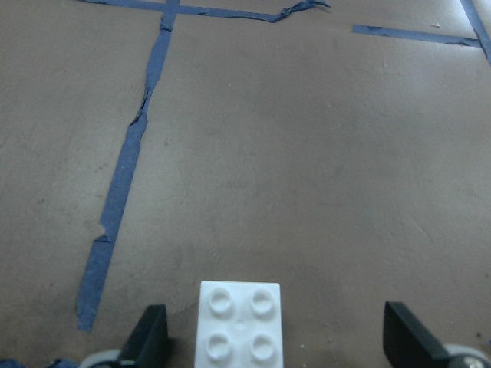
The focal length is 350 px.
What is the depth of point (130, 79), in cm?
22.0
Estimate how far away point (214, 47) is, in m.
0.242
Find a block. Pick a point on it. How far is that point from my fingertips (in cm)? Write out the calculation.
Where the fingertips would meet: pixel (274, 314), depth ≈ 16.0 cm
Block: pixel (239, 317), depth ≈ 13.5 cm
Forward = object depth - fingertip depth = 13.5 - 16.0 = -2.5 cm
Right of the fingertips ≈ -1.5 cm
Down from the fingertips ≈ -0.8 cm
Total distance = sqrt(forward^2 + right^2 + down^2) = sqrt((-2.5)^2 + (-1.5)^2 + (-0.8)^2) = 3.0 cm
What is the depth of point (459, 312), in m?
0.161
